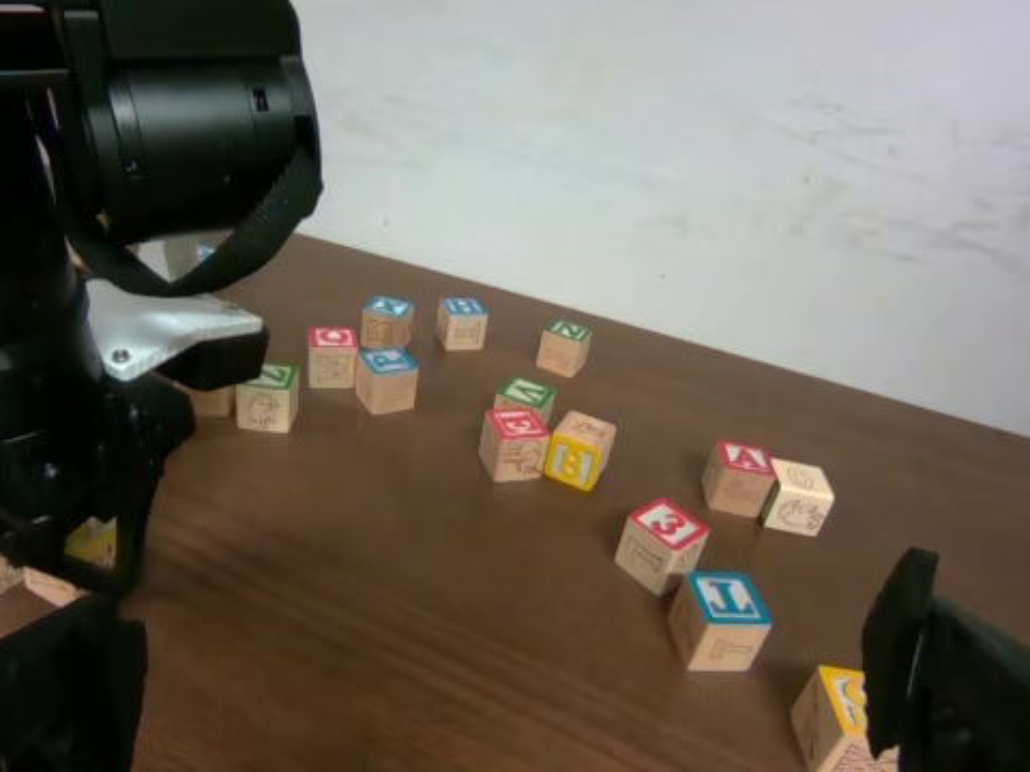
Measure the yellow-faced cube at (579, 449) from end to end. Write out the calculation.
Physical size ≈ 3.9 cm
Edges: (567, 481), (591, 419)
Size in pixels = sqrt((591 - 567)^2 + (481 - 419)^2) = 66 px
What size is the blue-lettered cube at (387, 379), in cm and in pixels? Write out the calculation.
Physical size ≈ 4.0 cm
Edges: (387, 350), (387, 412)
Size in pixels = 412 - 350 = 62 px
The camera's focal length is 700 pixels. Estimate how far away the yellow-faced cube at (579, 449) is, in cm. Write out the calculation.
Distance = focal length * physical size / size in pixels = 700 * 3.9 / 66 = 41.4 cm
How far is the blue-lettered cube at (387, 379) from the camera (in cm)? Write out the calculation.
Distance = focal length * physical size / size in pixels = 700 * 4.0 / 62 = 45.2 cm
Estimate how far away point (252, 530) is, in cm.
34.3
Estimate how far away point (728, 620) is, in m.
0.292
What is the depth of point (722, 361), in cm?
58.9
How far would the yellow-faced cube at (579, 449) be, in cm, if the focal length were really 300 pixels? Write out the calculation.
Distance = focal length * physical size / size in pixels = 300 * 3.9 / 66 = 17.7 cm
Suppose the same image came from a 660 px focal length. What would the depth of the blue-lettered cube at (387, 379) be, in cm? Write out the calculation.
Distance = focal length * physical size / size in pixels = 660 * 4.0 / 62 = 42.6 cm
